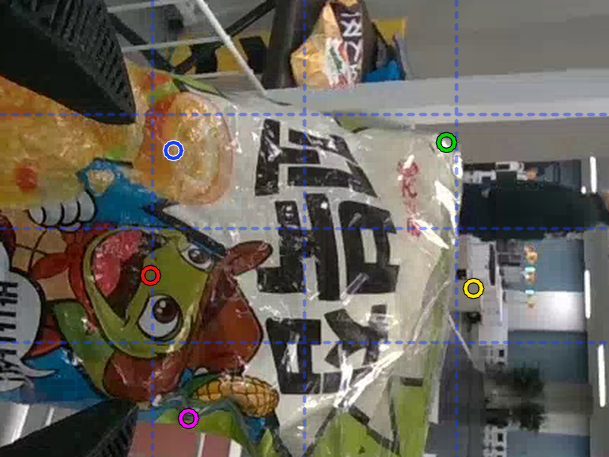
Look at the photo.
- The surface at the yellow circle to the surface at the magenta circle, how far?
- 6.401 metres
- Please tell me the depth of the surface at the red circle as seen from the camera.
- 0.192 metres
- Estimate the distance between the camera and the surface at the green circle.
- 0.270 metres
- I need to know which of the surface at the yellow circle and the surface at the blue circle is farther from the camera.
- the surface at the yellow circle
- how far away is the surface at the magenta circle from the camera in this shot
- 0.203 metres
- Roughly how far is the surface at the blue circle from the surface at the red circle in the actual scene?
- 0.047 metres
